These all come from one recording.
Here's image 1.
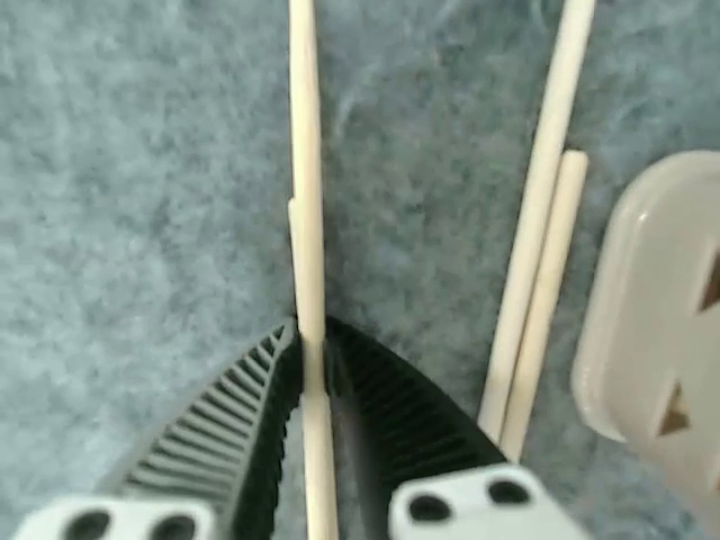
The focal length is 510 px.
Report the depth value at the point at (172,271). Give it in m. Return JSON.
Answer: {"result_m": 0.131}
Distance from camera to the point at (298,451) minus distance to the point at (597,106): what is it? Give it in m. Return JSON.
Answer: {"result_m": 0.022}
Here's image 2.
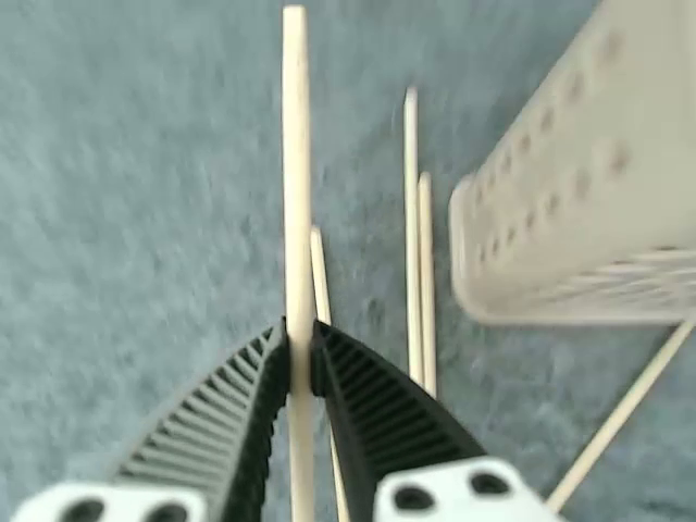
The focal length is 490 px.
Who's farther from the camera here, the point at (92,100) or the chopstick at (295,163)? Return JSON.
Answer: {"result": "point at (92,100)"}
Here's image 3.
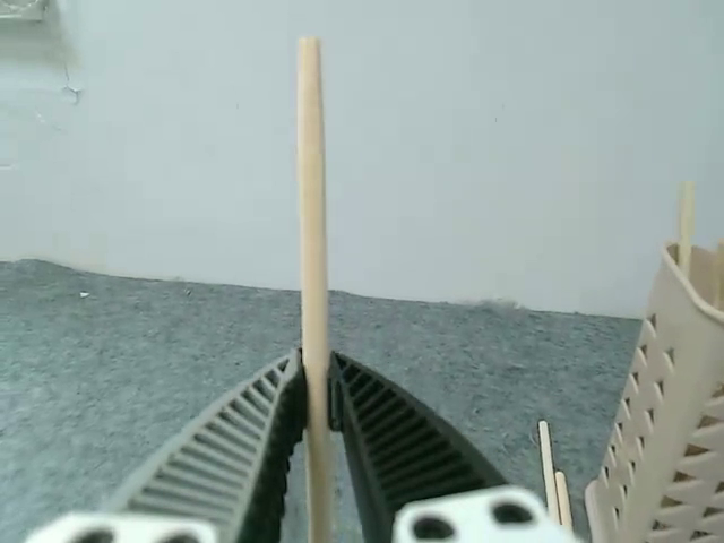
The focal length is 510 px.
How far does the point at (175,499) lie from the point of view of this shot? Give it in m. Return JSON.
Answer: {"result_m": 0.080}
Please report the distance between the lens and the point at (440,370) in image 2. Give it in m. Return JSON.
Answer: {"result_m": 0.200}
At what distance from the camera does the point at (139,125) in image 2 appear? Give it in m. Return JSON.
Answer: {"result_m": 0.197}
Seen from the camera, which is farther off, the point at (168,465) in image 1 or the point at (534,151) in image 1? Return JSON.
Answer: {"result": "point at (534,151) in image 1"}
